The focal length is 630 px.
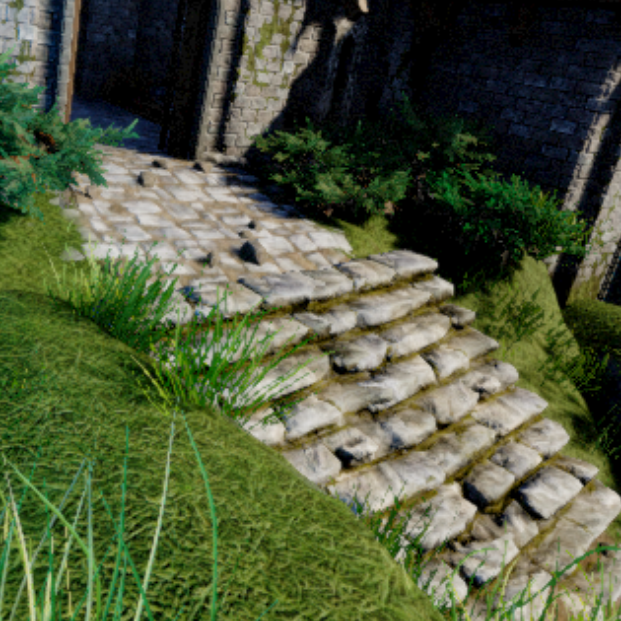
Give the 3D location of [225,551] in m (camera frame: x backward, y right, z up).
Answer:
(-2.57, -0.35, -0.92)

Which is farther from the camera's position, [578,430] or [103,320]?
[578,430]

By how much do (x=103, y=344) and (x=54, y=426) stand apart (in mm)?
948

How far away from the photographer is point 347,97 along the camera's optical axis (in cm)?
1005

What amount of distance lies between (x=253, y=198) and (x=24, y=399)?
17.7 feet

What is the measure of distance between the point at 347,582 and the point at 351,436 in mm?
2878

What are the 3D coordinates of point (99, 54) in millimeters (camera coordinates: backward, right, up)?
(-12156, -4416, 5399)

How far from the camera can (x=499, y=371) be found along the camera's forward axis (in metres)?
7.42

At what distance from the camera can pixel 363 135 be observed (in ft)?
29.3

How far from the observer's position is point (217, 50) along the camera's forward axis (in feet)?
26.4

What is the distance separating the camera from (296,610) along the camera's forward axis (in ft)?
8.01

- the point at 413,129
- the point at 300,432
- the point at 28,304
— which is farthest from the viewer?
the point at 413,129

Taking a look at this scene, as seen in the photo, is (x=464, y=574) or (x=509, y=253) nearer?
(x=464, y=574)

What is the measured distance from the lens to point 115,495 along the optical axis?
8.63 ft

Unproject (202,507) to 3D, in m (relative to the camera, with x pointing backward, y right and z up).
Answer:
(-2.75, -0.48, -0.82)

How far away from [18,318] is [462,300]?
594 centimetres

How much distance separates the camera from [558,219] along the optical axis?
871 cm

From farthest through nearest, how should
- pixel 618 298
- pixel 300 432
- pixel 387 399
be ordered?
pixel 618 298
pixel 387 399
pixel 300 432

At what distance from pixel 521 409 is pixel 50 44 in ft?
21.6

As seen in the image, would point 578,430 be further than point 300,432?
Yes

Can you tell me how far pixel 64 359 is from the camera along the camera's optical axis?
136 inches

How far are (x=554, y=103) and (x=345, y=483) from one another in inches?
273

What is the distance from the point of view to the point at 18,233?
5.29m
